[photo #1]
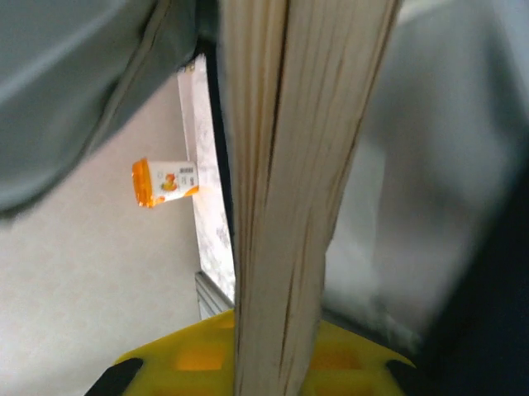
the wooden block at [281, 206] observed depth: 53 mm
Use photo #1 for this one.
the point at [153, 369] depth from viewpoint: 60 mm
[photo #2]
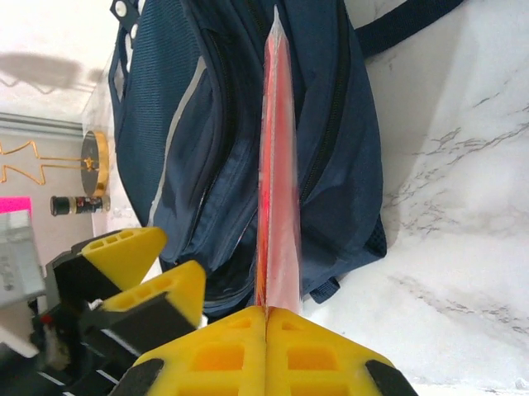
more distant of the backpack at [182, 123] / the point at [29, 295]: the backpack at [182, 123]
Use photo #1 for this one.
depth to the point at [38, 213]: 642 mm
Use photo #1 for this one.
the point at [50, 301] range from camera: 663 mm
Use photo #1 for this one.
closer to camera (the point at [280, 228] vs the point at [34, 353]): the point at [280, 228]
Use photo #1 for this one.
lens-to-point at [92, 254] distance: 692 mm
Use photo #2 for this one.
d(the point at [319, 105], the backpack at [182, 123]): 96 mm
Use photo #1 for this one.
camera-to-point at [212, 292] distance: 677 mm
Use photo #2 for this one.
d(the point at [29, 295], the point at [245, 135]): 154 mm
